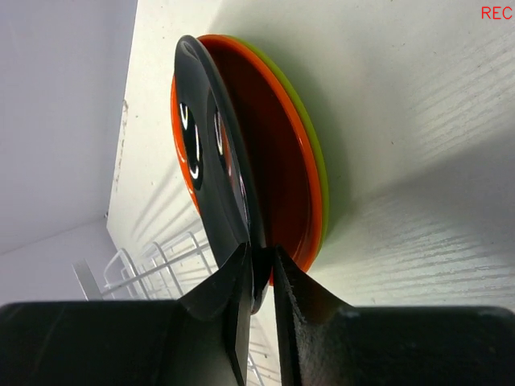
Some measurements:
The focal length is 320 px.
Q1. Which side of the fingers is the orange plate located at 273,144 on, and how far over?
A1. 0.6 cm to the right, more or less.

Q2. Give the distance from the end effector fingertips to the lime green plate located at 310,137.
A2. The lime green plate located at 310,137 is 5.1 cm away.

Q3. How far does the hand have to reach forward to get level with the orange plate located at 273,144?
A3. Approximately 4.2 cm.

